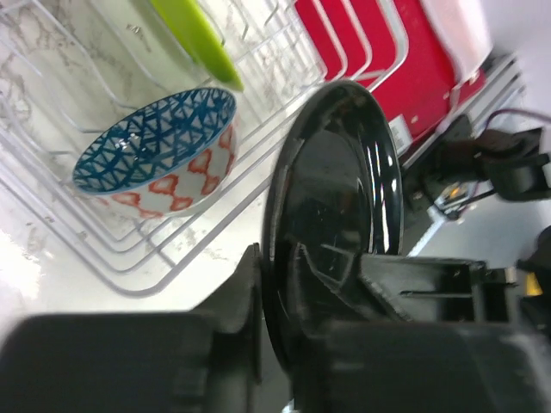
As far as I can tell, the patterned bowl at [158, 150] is 0.28 metres from the camera.
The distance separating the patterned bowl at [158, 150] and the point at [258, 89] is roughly 0.13 metres.
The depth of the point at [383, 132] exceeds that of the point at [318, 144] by 0.03 metres.
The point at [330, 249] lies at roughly 0.19 metres from the camera.
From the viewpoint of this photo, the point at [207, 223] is 0.33 metres away.
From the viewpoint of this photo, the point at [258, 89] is 0.35 metres away.
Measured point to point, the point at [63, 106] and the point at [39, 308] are 0.16 metres apart.
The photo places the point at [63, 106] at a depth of 0.26 metres.
